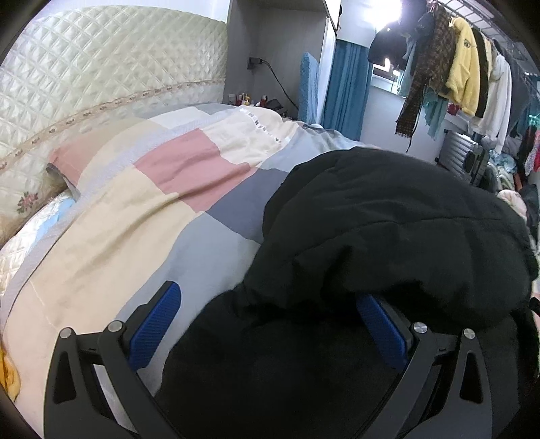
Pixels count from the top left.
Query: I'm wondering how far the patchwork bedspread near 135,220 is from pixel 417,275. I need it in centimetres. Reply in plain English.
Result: Taking depth into account, pixel 417,275 and the patchwork bedspread near 135,220 are 29.0 centimetres apart.
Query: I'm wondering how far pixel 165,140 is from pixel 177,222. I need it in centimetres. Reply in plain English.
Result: Taking depth into account, pixel 177,222 and pixel 165,140 are 19.2 centimetres apart.
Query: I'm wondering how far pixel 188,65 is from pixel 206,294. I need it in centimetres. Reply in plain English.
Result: Taking depth into account, pixel 206,294 and pixel 188,65 are 80.4 centimetres apart.
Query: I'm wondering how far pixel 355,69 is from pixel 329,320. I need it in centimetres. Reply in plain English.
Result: Taking depth into account, pixel 329,320 and pixel 355,69 are 205.7 centimetres apart.
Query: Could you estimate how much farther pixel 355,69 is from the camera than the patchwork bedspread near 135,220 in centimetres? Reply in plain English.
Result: Pixel 355,69 is farther from the camera than the patchwork bedspread near 135,220 by 113.9 centimetres.
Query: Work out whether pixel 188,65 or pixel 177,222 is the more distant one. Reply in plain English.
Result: Of pixel 188,65 and pixel 177,222, the more distant from the viewpoint is pixel 188,65.
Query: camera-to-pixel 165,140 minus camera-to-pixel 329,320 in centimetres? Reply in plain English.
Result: The additional distance from the camera to pixel 165,140, beyond pixel 329,320, is 20.8 centimetres.
